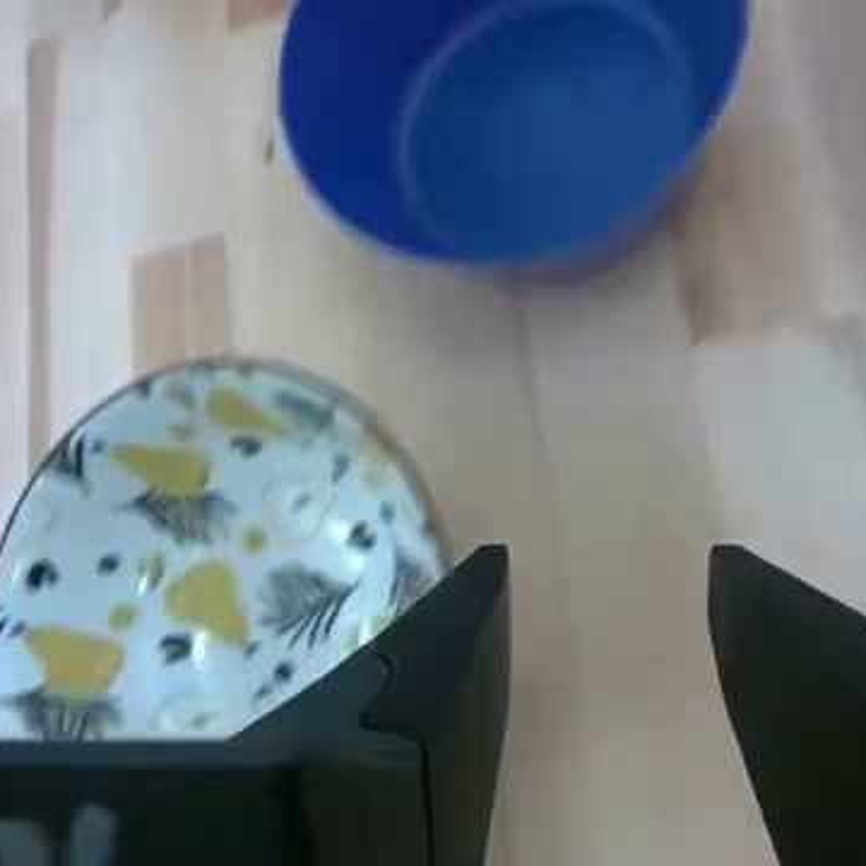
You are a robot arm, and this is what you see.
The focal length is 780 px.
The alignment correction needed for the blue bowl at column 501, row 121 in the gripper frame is 21 mm to the left and 62 mm up.
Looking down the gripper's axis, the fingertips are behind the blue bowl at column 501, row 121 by 150 mm.
